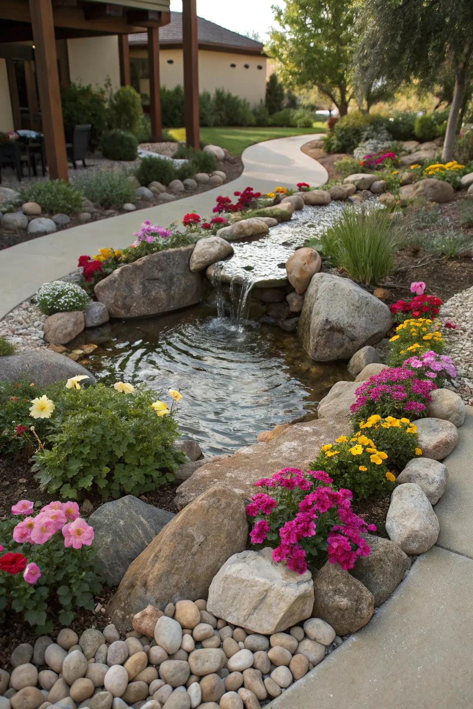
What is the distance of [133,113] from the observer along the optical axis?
15.3 m

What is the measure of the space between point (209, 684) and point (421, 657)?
88 cm

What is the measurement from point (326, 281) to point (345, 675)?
4.49 m

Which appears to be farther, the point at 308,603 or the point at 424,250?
the point at 424,250

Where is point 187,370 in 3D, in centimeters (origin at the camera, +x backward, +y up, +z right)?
(-579, -16, -49)

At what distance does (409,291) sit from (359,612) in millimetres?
4792

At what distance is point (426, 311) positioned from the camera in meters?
5.57

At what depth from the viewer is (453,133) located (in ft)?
41.1

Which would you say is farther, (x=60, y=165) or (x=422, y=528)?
(x=60, y=165)

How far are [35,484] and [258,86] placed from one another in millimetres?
27023

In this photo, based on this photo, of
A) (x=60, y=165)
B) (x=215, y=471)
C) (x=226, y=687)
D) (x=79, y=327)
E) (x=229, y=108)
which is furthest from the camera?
(x=229, y=108)

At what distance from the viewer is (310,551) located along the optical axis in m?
2.63

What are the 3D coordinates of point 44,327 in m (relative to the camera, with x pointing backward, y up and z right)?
(-6.28, 0.30, -2.11)

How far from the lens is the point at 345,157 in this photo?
1591 cm

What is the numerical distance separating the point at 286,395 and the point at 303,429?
107 centimetres

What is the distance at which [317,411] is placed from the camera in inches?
199

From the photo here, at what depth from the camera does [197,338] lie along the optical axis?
6574 mm

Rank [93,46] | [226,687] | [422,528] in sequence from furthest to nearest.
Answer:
[93,46], [422,528], [226,687]

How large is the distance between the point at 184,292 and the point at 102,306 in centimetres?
111

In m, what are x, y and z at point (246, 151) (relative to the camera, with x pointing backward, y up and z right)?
(-17.08, 6.07, 0.31)

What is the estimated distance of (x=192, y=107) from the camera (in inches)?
552

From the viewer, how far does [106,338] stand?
6500 mm

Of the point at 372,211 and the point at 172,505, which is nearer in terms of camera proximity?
the point at 172,505
